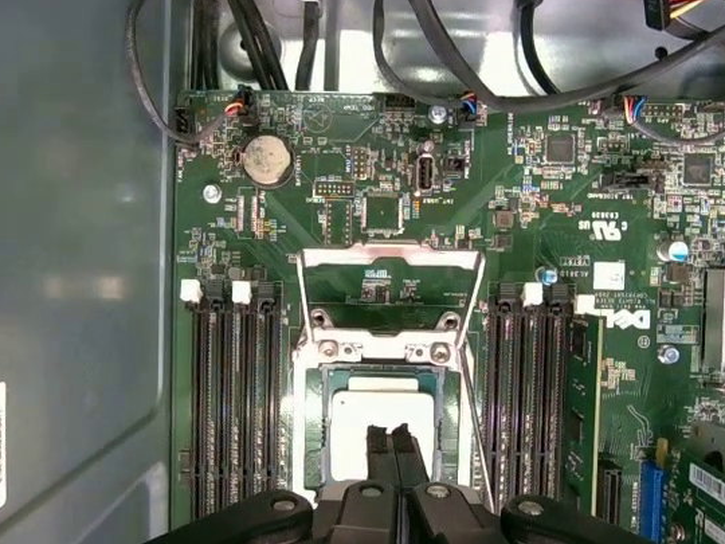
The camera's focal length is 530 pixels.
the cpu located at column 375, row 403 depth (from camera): 9 inches
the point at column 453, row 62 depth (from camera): 7 inches
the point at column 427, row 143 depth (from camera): 8 inches
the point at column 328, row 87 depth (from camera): 9 inches
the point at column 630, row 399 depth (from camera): 9 inches
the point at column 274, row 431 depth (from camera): 9 inches
